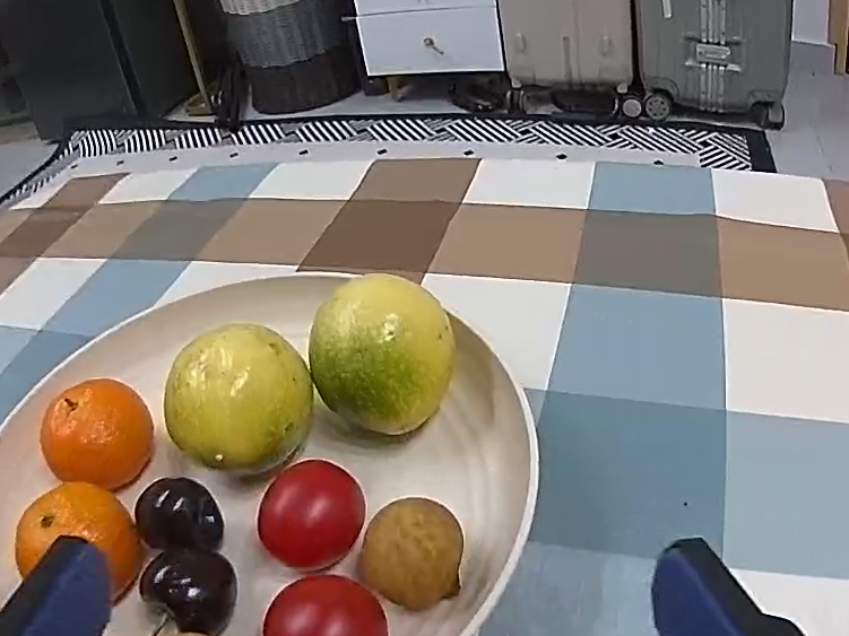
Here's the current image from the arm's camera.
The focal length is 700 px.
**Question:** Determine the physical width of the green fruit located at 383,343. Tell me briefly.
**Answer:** 5.2 cm wide.

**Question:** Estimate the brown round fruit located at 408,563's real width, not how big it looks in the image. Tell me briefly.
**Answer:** About 2.9 cm.

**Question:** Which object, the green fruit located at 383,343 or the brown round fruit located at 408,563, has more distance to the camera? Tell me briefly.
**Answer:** The green fruit, by depth.

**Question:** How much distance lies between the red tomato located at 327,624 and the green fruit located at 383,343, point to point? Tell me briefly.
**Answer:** Straight line: 9.8 cm.

